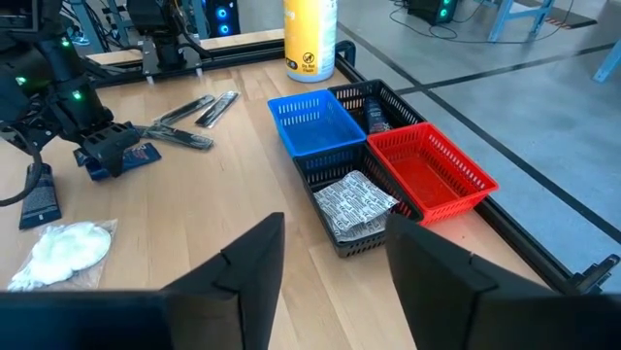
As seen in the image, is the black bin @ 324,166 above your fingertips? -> Yes.
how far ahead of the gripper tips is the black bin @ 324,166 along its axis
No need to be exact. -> The forward offset of the black bin @ 324,166 from the gripper's fingertips along the tool axis is 34 cm.
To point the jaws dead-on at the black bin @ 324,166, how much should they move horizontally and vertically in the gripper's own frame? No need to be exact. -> Aligning the claw with the black bin @ 324,166 in the tool frame takes 1 cm to the right and 10 cm down.
